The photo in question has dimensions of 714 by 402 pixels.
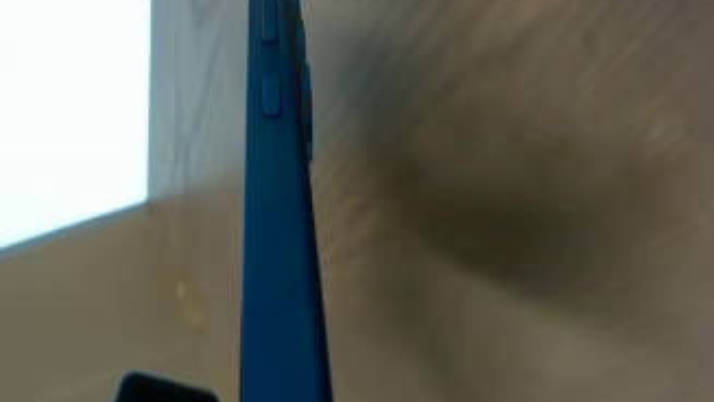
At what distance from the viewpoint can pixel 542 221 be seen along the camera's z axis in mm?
277

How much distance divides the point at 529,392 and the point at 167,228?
0.693 meters

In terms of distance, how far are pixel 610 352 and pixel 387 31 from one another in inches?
6.51

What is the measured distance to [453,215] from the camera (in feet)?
1.075

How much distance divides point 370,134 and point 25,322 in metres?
0.691

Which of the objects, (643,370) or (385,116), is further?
(385,116)

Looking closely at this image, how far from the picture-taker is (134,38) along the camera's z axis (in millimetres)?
679

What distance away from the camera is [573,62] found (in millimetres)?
241

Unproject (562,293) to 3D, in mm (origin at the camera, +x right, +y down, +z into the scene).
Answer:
(77, 36, 280)

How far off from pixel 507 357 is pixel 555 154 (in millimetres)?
108

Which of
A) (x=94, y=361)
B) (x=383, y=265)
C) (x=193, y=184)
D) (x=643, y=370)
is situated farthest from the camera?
(x=94, y=361)

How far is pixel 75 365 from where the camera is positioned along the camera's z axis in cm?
86.8

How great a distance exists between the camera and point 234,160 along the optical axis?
580 mm

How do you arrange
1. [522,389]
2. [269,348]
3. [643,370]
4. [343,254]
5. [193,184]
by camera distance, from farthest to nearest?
[193,184], [343,254], [522,389], [643,370], [269,348]

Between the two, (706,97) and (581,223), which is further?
(581,223)

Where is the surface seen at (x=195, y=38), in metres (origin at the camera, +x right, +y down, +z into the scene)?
(-0.133, -0.133, 0.576)

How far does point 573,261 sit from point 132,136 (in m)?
0.666

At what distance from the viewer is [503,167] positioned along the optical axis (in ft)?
0.946

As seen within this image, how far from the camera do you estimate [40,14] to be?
592mm

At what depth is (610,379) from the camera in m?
0.271

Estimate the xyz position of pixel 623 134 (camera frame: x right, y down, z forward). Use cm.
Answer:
(8.2, -2.0, 23.3)

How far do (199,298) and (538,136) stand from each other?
682mm

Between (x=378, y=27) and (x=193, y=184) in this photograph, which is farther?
(x=193, y=184)
